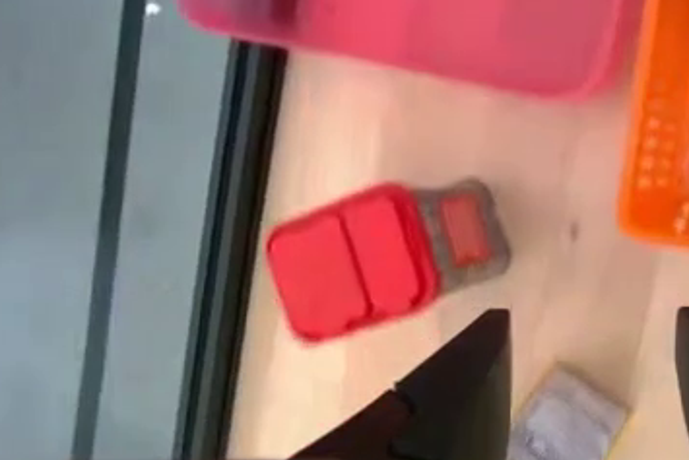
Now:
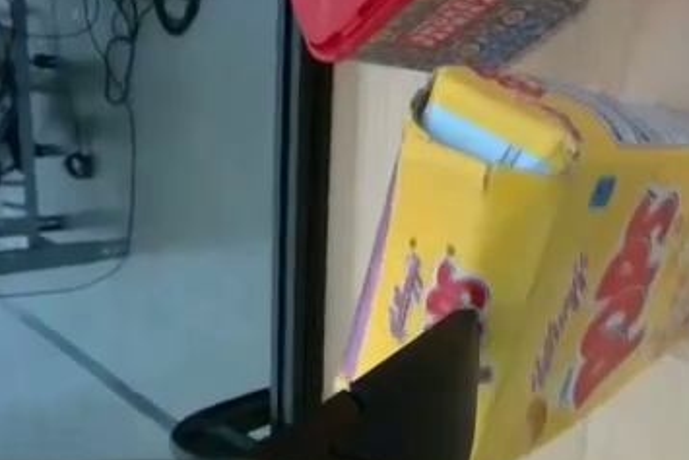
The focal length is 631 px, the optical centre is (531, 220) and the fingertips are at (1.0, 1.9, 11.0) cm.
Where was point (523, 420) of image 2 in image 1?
out of view
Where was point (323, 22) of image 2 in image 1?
[310, 321]
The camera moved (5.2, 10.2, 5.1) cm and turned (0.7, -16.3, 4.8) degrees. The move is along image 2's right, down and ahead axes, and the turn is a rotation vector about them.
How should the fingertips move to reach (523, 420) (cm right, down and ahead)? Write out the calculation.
Same point in image 1: out of view, so can't triangulate
Depth ≈ 13.2 cm
Right of the camera = (x − centre x) × depth ÷ focal length = (523 − 531) × 13.2 ÷ 631 = -0.2 cm
Down from the camera = (y − centre y) × depth ÷ focal length = (420 − 220) × 13.2 ÷ 631 = 4.2 cm
Offset = (right, down, depth) − fingertips = (-0.2, 4.2, 13.2) − (1.0, 1.9, 11.0) = (-1.2, 2.3, 2.2) cm
Is that point where the fingertips would close? no
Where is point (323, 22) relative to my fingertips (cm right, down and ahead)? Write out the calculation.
Same point in image 1: (310, 321)
Lens distortion: small
With the camera's turn undone = (310, 321) rotated by (-0.7, 16.3, -4.8) degrees = (506, 333)
Disparity in y = 333 − 22 = 311 px
Pixels from centre = 333 − 220 = 113 px
Depth = (focal length × move down − pixels from centre × move ahead) ÷ disparity = (631 × 10.2 − 113 × 5.1) ÷ 311 = (6436.2 − 576.3) ÷ 311 = 5859.9 ÷ 311 = 18.8 cm
Right of the camera = (x − centre x) × depth ÷ focal length = (323 − 531) × 18.8 ÷ 631 = -6.2 cm
Down from the camera = (y − centre y) × depth ÷ focal length = (22 − 220) × 18.8 ÷ 631 = -5.9 cm
Offset = (right, down, depth) − fingertips = (-6.2, -5.9, 18.8) − (1.0, 1.9, 11.0) = (-7.2, -7.8, 7.8) cm
Is that point where the fingertips would close? no
